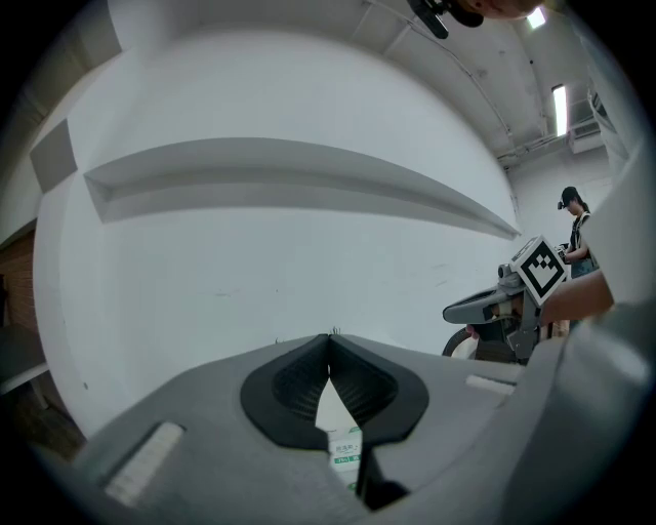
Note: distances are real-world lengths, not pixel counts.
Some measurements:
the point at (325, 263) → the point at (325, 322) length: 222mm
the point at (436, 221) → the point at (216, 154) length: 1143mm
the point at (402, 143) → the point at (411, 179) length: 179mm
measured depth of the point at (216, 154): 375mm
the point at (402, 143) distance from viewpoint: 567mm
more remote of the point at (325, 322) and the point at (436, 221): the point at (436, 221)
